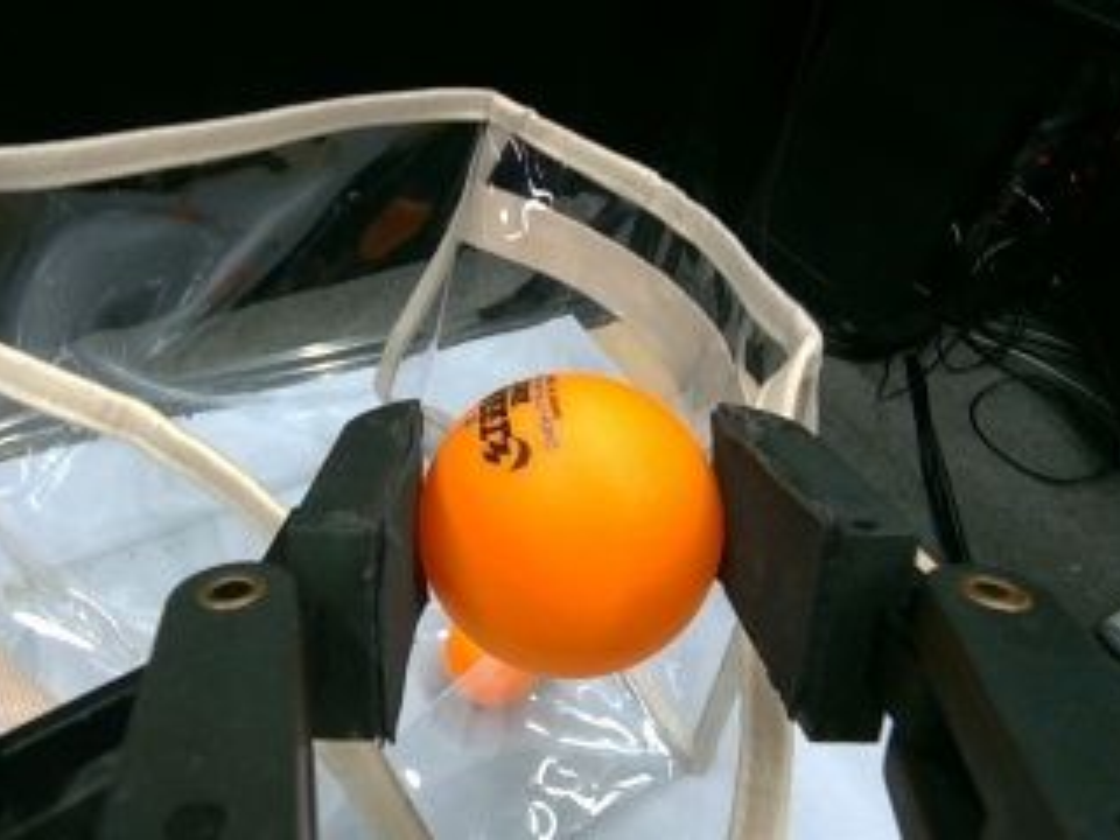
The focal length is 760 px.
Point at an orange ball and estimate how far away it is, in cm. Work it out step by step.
Location: (488, 680)
Endpoints: (442, 651), (519, 698)
Span in the image = √((519 - 442)² + (698 - 651)²) = 90 px
True span ≈ 3.8 cm
Distance = focal length · true span / span in the image = 760 · 3.8 / 90 = 32.1 cm
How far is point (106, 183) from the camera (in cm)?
21.7
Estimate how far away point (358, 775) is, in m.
0.10
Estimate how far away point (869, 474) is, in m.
1.33
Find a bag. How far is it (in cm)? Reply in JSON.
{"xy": [92, 323], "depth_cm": 24.8}
